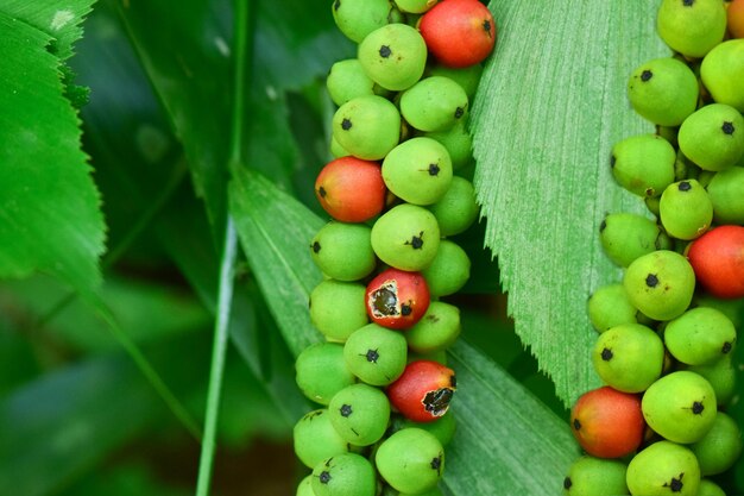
Please tell me the depth of the ripe red fruit seen at (x=607, y=422) as seen from the camera. Round it.
Answer:
about 12 inches
From this vantage point, how far off is the unripe green fruit seen at (x=680, y=407)? Round it.
Answer:
about 11 inches
the depth at point (x=146, y=154)? Round it.
Answer:
about 17 inches
What's the as-the-crow-flies distance from point (x=367, y=96) to the ripe red fruit seen at (x=607, y=422)? Round it.
Answer:
about 3 inches
Along the viewing direction, how far away is point (x=240, y=79)? Round it.
Answer:
about 15 inches
